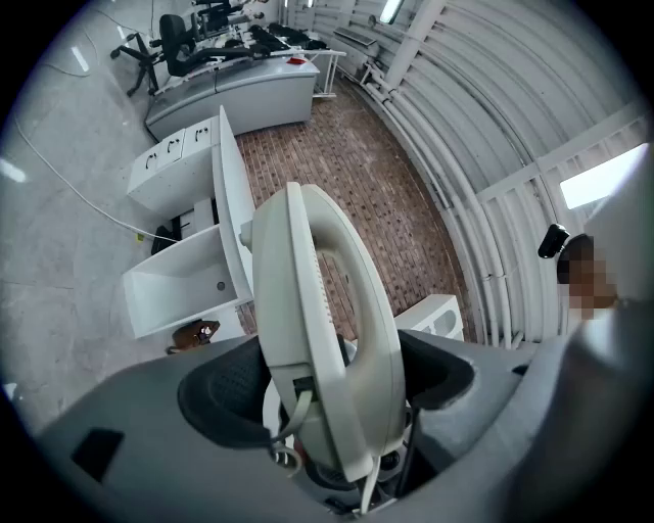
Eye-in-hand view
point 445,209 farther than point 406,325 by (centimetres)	46.1
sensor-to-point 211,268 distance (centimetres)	89.7
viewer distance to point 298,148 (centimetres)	126.9
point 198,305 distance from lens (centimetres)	84.9
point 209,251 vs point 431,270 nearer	point 209,251
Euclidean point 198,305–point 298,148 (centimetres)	155.5
